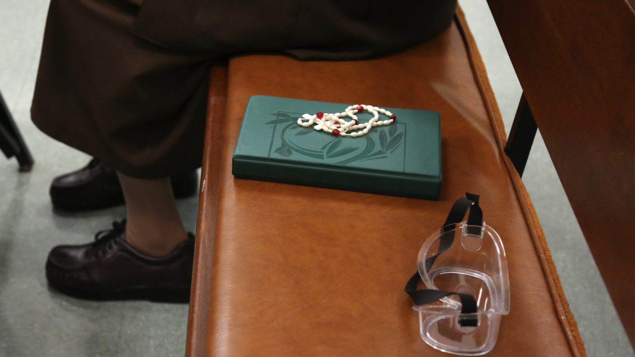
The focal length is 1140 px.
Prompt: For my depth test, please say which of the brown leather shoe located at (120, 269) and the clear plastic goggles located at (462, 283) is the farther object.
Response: the brown leather shoe

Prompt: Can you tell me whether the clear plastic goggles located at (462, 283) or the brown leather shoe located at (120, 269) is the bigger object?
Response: the brown leather shoe

